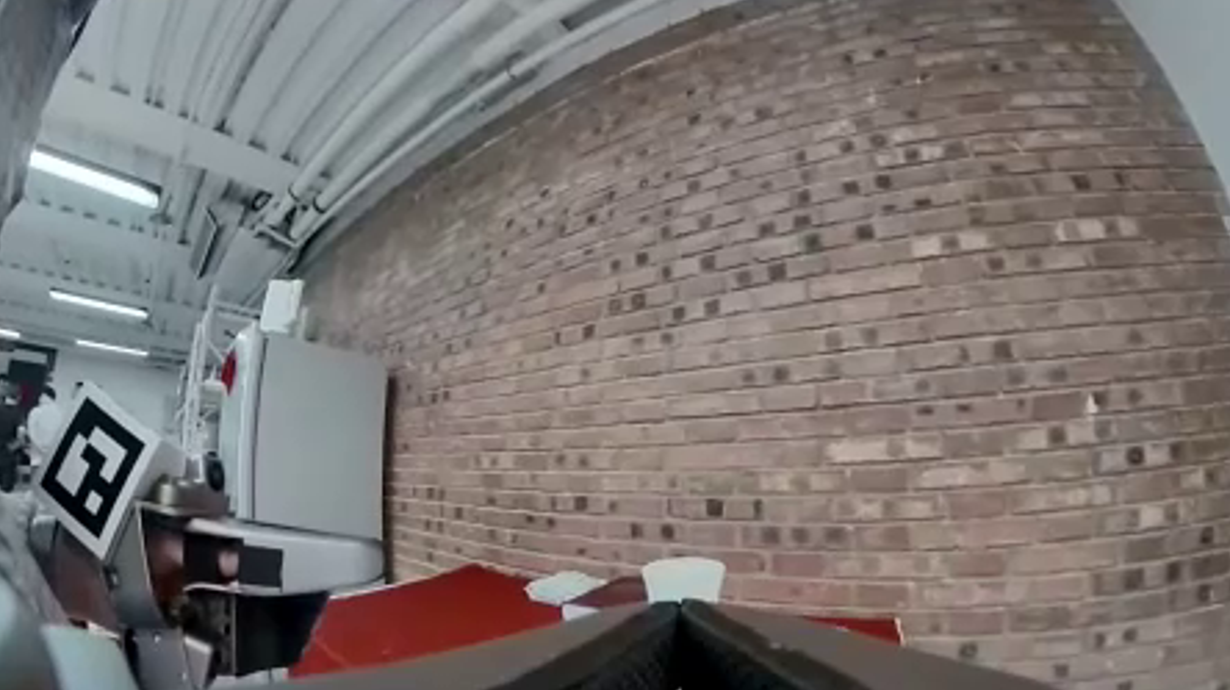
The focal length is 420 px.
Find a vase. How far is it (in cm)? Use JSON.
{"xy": [685, 580], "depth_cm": 37.8}
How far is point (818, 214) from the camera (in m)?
0.881
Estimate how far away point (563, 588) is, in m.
0.921
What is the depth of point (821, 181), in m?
0.885
